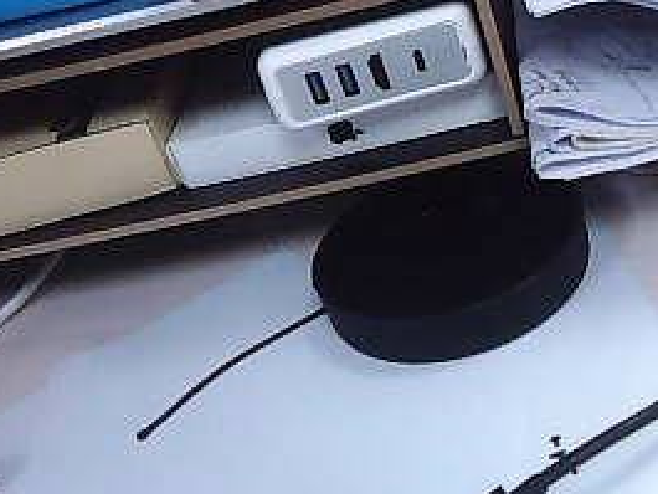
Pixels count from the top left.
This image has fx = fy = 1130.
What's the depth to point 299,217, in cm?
Roughly 48.6 cm

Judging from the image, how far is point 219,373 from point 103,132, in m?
Roughly 0.099 m

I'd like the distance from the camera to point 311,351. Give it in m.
Roughly 0.403 m

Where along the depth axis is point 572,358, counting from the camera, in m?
Roughly 0.354 m

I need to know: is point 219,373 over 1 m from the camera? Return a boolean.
False

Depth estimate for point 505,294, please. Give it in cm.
Roughly 36.6 cm

